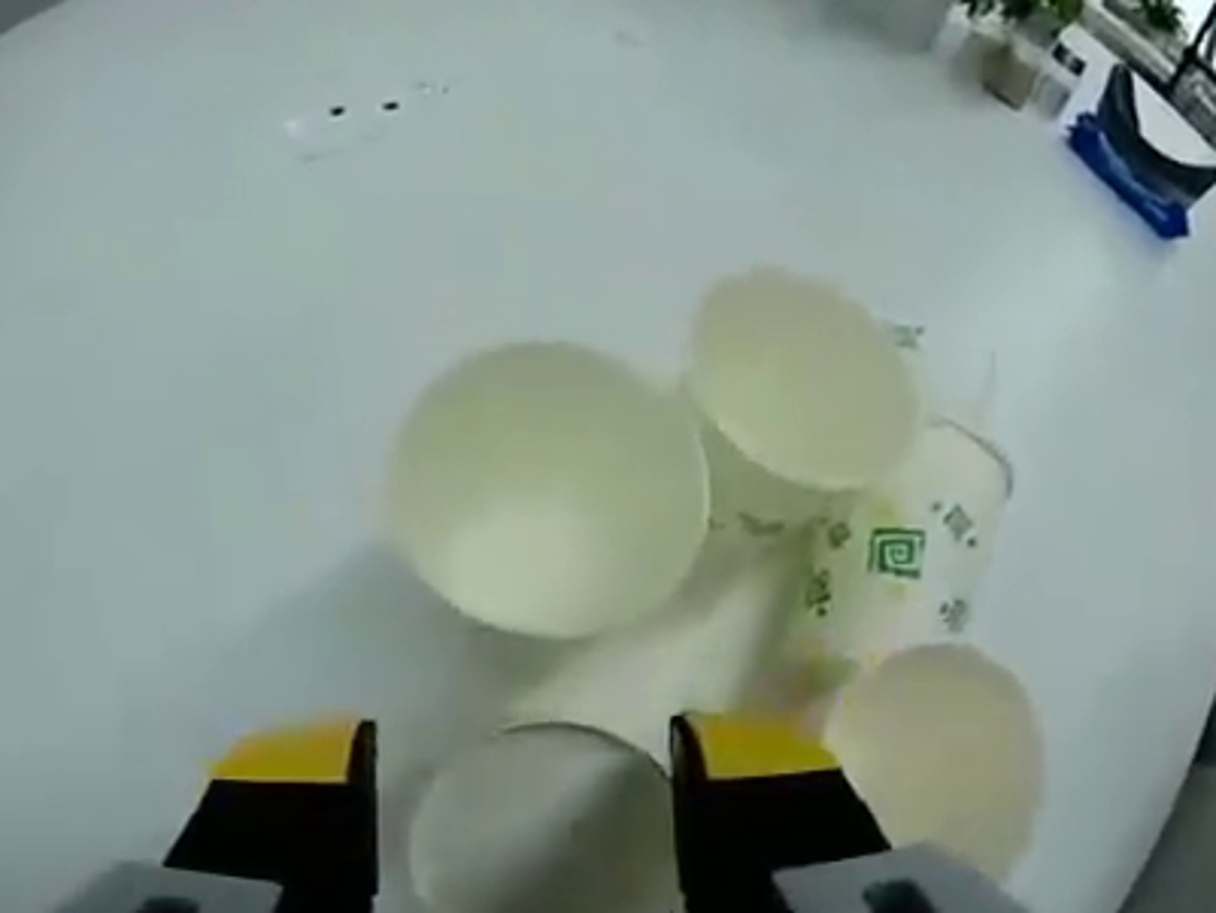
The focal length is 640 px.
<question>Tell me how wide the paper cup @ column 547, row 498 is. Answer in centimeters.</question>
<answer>7.4</answer>
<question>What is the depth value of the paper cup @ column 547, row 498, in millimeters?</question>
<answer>141</answer>
